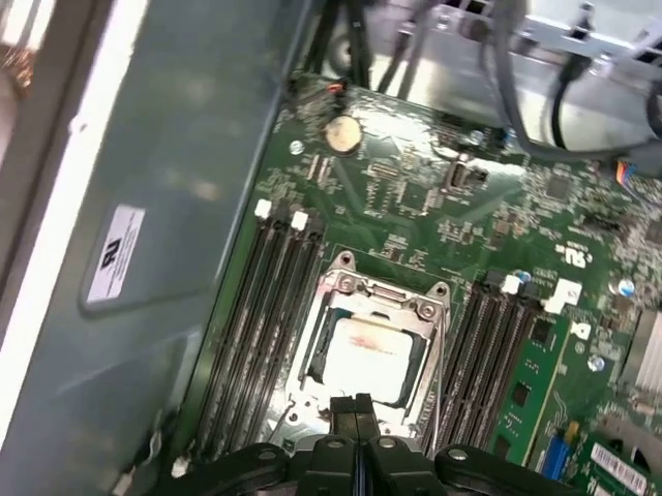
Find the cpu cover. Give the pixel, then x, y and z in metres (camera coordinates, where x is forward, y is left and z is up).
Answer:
(378, 301), at (0.225, -0.027, -0.027)

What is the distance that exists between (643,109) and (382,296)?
0.623ft

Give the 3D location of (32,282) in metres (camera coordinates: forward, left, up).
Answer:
(0.085, 0.062, -0.006)

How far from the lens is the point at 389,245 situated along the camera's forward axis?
0.23 metres

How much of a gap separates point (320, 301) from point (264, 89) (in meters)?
0.12

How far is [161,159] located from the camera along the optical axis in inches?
5.26

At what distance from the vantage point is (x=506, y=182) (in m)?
0.23

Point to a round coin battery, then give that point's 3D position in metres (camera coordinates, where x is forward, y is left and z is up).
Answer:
(343,130), at (0.227, -0.008, 0.067)

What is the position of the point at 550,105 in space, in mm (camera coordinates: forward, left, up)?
(239, -131, 86)

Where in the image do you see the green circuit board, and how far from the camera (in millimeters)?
(415,208), 230 millimeters

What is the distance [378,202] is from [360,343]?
7.9 centimetres

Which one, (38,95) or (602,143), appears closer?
(38,95)

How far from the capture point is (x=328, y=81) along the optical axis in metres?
0.23

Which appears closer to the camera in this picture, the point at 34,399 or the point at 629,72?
the point at 34,399

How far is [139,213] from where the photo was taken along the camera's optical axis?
0.13 m

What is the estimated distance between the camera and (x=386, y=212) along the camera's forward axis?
0.23 metres

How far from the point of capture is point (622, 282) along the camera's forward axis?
215mm

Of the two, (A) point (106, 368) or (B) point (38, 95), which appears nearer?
(B) point (38, 95)

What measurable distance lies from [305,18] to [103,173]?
0.17 m

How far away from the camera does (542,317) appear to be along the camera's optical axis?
0.694 ft
